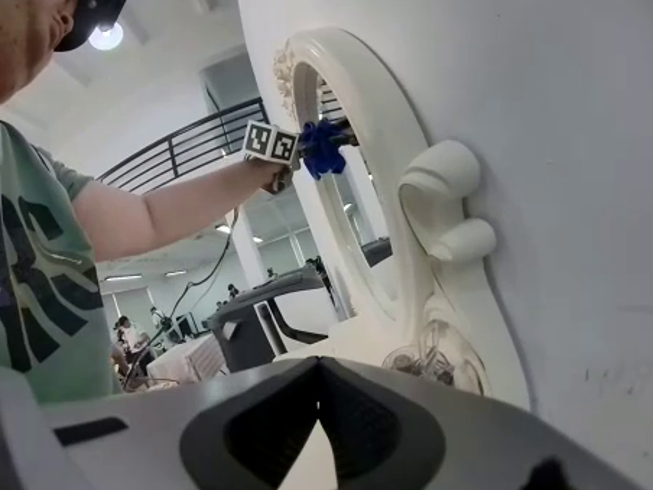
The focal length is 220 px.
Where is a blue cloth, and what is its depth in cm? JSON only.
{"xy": [319, 142], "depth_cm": 49.0}
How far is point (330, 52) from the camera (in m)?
0.190
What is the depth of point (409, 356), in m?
0.158
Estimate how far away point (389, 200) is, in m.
0.194
